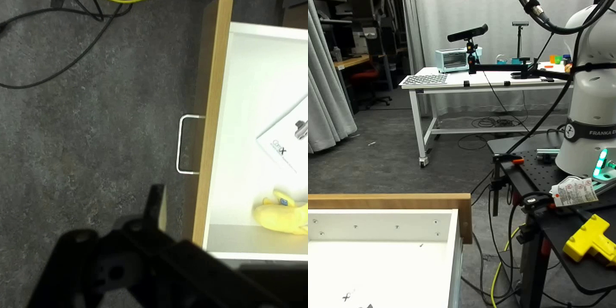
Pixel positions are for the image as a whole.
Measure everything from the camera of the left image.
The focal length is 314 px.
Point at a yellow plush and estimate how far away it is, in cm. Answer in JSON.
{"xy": [285, 215], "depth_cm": 58.7}
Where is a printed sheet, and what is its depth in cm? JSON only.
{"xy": [298, 136], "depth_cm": 58.6}
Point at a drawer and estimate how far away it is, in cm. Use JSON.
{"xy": [250, 77], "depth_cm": 54.4}
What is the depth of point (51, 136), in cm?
127.2
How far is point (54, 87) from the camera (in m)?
1.212
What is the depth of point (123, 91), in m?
1.234
